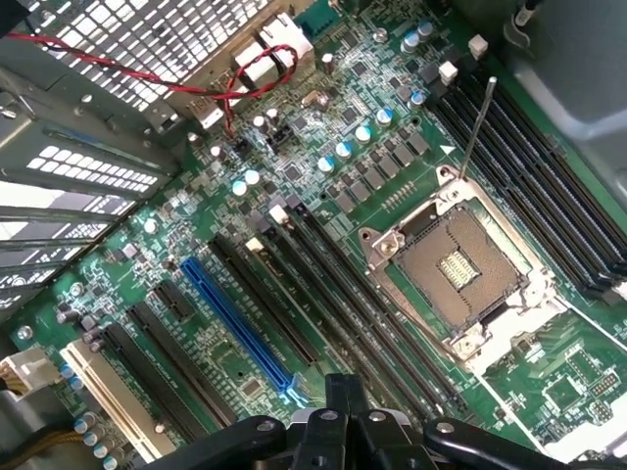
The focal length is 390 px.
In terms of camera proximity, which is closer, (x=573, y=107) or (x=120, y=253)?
(x=573, y=107)

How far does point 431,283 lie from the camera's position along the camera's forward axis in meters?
0.217

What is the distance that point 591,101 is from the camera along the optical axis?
7.31 inches

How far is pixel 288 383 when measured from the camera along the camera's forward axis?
212 mm

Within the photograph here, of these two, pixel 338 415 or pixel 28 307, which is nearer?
pixel 338 415

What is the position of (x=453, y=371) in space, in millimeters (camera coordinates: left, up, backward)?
(-80, -75, -219)

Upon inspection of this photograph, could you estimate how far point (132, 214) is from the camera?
0.226 metres

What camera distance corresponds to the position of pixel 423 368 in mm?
218

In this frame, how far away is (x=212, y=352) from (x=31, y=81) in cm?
15.8

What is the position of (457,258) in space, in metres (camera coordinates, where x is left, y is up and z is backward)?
(-0.081, -0.011, -0.217)

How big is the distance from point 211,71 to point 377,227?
121mm

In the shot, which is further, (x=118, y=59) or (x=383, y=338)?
(x=383, y=338)

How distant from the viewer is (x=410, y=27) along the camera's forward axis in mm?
216

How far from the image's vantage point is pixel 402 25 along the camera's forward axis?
8.53 inches

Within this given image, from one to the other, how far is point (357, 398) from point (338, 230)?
11.7cm

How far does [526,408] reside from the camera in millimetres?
218

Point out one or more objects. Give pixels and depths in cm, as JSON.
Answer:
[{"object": "open processor socket", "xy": [456, 265], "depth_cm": 21.7}]

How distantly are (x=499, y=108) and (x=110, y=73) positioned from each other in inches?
7.69
